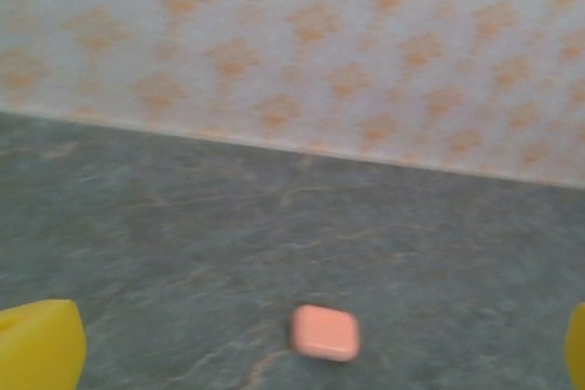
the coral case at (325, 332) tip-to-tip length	61 millimetres.
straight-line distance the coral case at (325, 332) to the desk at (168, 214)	188 millimetres.
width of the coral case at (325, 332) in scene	41 millimetres.
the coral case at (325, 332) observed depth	440 millimetres.
